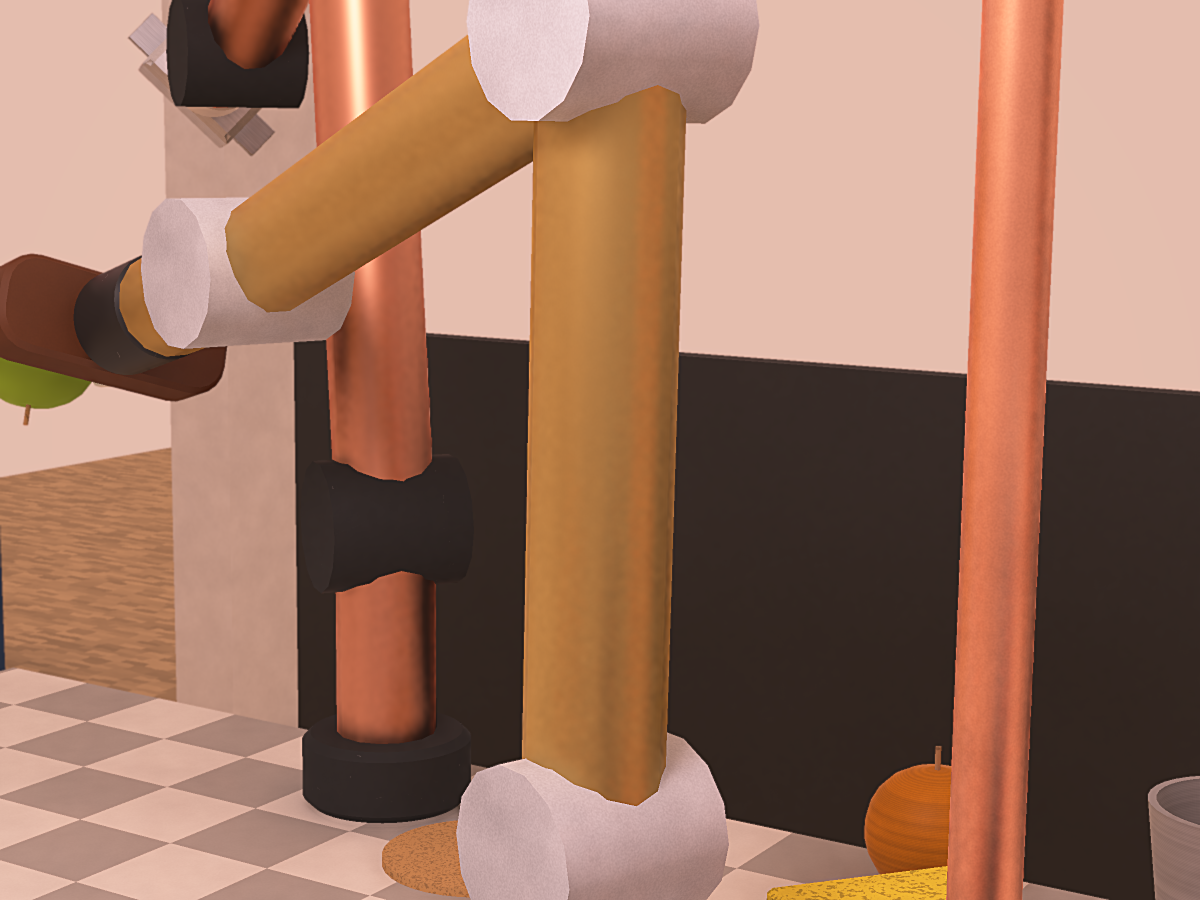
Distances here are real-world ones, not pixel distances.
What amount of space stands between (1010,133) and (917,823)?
36.8 cm

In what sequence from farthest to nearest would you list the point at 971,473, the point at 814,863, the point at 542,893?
the point at 814,863, the point at 542,893, the point at 971,473

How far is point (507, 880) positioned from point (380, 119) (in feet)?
0.87

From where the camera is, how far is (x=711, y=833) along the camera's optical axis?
26.16 inches

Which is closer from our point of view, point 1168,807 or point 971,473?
point 971,473

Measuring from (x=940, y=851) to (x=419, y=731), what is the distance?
26.6 cm

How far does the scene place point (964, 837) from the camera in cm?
60.8

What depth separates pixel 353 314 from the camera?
0.95 metres

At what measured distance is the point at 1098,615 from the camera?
114.5cm

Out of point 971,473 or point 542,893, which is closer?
point 971,473

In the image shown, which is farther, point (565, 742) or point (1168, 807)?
point (1168, 807)

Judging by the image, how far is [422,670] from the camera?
3.173 feet

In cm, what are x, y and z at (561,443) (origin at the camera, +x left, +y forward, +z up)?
(1.2, 62.9, 0.2)

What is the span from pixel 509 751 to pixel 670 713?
0.445 feet

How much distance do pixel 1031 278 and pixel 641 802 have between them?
21.1cm

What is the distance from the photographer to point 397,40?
954 millimetres

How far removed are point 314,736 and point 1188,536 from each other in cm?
49.3

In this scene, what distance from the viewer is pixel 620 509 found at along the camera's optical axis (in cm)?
63.0

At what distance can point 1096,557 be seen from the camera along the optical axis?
114.1 centimetres

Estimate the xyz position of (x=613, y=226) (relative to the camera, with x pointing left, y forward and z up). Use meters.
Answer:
(-0.004, 0.614, 0.068)

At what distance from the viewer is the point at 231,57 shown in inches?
43.77

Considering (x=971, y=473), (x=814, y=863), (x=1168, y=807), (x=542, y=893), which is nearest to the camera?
(x=971, y=473)

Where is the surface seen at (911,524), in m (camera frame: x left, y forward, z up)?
(-0.186, 1.200, -0.045)
